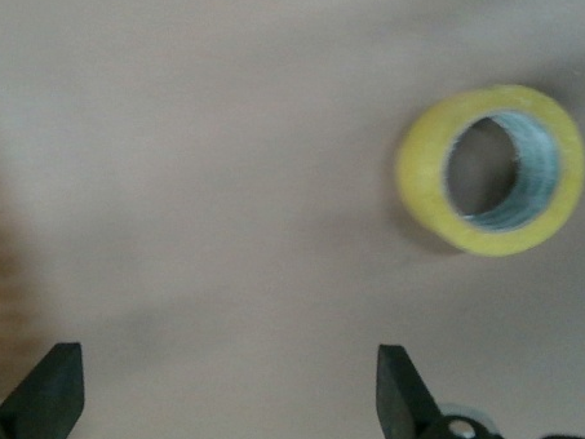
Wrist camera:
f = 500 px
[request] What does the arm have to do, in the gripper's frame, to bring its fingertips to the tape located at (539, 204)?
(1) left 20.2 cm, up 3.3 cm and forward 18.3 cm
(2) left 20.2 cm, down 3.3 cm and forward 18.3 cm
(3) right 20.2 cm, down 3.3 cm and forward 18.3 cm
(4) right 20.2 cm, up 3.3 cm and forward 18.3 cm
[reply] 4
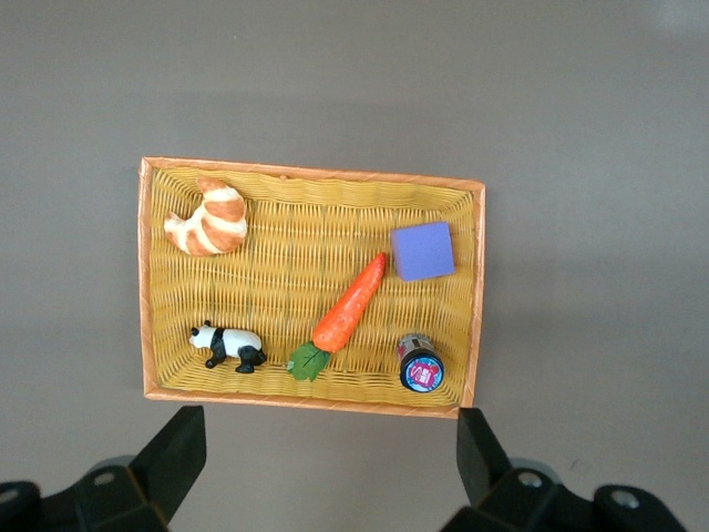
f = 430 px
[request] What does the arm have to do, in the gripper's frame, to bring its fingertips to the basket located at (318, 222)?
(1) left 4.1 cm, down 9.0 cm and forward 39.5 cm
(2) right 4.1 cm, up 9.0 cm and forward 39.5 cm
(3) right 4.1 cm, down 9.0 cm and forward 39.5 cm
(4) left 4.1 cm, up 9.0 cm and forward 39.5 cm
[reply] 4
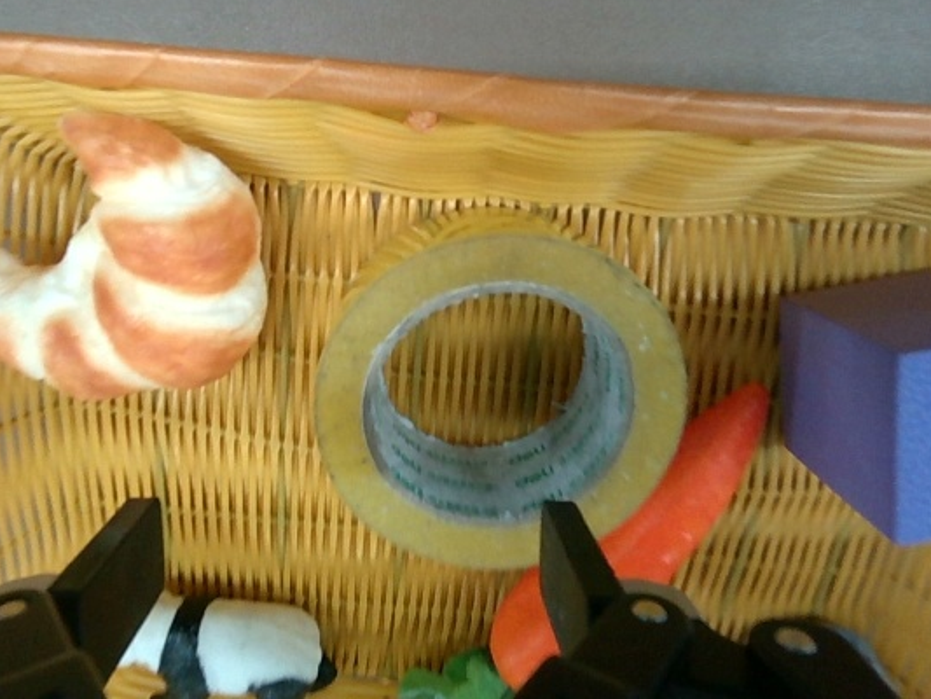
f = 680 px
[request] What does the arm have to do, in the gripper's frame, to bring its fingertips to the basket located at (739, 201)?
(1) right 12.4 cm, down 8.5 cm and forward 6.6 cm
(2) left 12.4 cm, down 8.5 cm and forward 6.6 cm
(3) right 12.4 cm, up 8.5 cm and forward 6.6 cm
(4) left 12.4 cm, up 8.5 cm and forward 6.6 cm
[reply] 3
